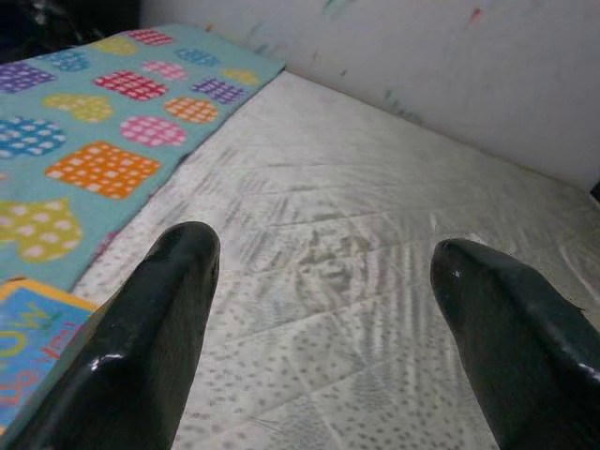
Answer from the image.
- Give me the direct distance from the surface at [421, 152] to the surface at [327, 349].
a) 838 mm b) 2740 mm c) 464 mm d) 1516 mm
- a
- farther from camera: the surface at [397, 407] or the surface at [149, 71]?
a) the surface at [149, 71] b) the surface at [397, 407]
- a
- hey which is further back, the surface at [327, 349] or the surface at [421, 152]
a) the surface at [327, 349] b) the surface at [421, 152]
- b
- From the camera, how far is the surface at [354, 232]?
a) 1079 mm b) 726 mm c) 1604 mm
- b
